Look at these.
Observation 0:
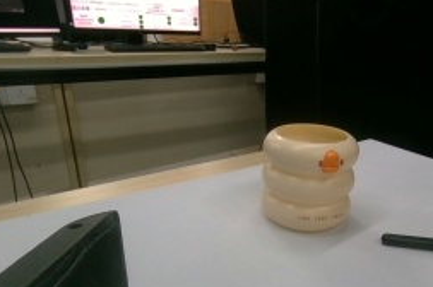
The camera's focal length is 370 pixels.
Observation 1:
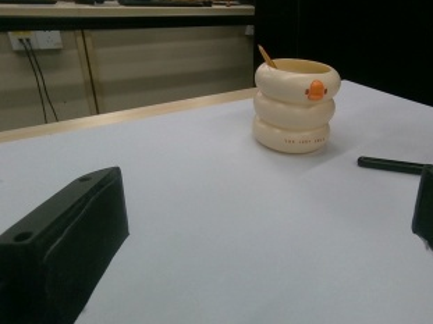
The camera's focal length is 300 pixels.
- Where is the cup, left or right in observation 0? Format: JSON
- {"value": "right"}
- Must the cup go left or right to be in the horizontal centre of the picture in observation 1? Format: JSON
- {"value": "left"}
